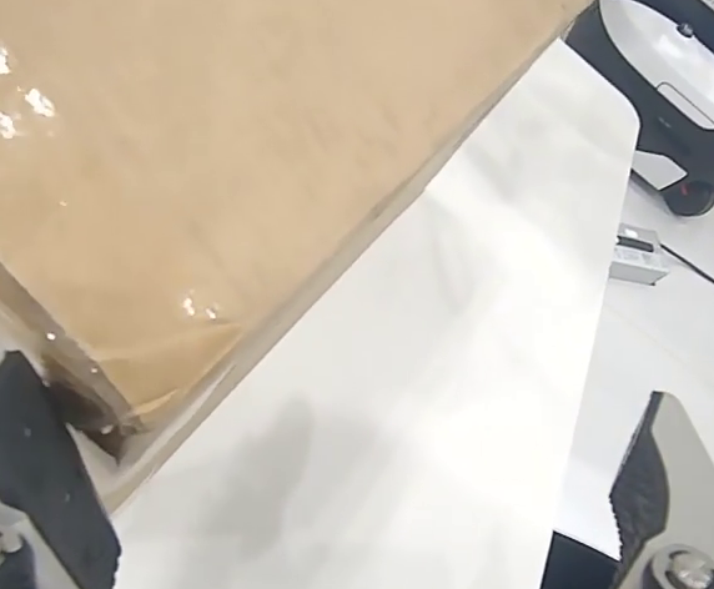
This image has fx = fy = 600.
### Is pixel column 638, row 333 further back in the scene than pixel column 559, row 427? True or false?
True.

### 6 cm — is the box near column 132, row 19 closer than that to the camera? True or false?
False.

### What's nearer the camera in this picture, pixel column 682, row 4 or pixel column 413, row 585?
Pixel column 413, row 585.

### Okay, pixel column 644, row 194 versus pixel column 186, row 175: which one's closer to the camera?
Pixel column 186, row 175.

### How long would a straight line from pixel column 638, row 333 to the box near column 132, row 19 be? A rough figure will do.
171 cm.

